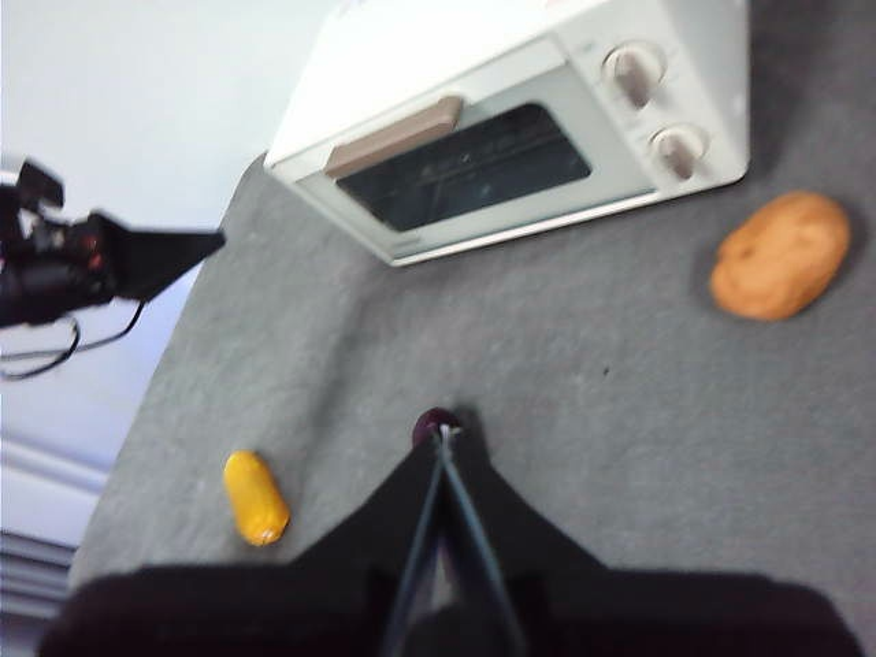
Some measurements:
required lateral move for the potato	Right
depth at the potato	380 millimeters
